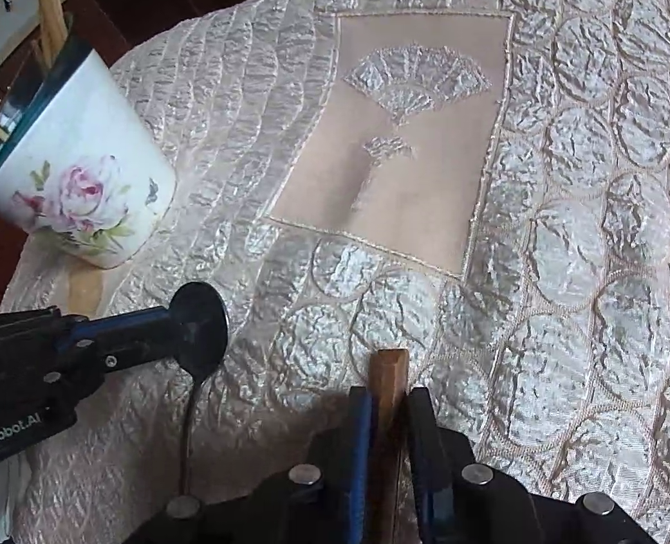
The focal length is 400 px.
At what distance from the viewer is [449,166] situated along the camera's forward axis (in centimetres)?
15.9

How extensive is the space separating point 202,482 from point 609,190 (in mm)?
200

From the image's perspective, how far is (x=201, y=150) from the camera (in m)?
0.25

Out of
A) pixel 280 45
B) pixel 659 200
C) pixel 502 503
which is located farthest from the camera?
pixel 280 45

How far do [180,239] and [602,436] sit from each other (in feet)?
0.72

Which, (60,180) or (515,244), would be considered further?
(60,180)

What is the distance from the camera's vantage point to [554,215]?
130mm

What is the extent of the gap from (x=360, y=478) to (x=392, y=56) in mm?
193

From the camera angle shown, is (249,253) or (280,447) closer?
(280,447)

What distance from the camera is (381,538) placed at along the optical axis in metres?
0.10

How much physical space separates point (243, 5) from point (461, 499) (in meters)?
0.32

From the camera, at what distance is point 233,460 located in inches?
5.42

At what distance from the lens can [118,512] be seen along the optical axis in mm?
148

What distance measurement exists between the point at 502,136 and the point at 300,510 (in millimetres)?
156

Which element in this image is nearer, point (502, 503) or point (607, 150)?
point (502, 503)

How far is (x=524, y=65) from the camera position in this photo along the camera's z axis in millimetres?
147

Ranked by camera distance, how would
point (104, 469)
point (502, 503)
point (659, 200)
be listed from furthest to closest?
point (104, 469)
point (659, 200)
point (502, 503)

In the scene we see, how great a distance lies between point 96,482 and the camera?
16.1 centimetres

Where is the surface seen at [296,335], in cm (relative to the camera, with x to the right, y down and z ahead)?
(-1.5, 2.4, 15.2)

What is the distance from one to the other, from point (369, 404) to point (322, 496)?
39 millimetres

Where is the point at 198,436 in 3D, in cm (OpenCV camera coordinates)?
(-5.9, 6.8, 15.0)

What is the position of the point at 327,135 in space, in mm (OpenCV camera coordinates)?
(-5, -71, 198)

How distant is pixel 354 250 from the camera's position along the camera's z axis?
0.16m
